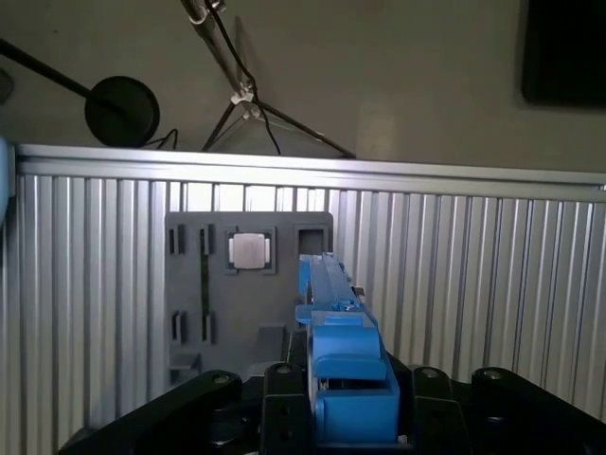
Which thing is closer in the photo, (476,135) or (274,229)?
(274,229)

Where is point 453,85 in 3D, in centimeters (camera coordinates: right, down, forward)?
(51.8, -50.5, 128.2)

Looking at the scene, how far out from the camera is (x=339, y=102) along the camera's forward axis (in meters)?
1.27

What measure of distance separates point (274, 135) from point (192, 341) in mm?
915

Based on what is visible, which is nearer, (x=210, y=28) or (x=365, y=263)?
(x=365, y=263)

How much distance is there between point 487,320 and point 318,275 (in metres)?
0.38

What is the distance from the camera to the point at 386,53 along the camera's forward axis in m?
1.28

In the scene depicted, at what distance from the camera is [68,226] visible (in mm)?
465

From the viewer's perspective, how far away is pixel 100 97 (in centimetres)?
122.3

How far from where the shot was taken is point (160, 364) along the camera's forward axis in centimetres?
47.2

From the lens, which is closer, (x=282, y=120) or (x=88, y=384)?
(x=88, y=384)

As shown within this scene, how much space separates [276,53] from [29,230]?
103.9 cm

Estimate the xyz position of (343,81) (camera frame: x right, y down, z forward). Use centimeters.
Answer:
(13.9, -51.3, 127.4)

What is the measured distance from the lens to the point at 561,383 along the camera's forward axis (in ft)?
1.60

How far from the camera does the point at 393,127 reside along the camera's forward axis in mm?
1280

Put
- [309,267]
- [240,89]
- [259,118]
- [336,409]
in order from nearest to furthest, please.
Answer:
[336,409], [309,267], [240,89], [259,118]

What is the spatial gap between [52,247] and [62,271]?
0.03 m

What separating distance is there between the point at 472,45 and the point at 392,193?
110.4 cm

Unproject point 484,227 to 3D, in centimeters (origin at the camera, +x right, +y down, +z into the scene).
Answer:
(23.5, -0.7, 48.2)

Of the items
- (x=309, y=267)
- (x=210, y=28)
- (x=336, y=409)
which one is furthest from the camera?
(x=210, y=28)

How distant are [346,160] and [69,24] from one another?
131.6 centimetres

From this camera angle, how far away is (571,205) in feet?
1.57

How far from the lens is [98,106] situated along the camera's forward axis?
4.024 ft
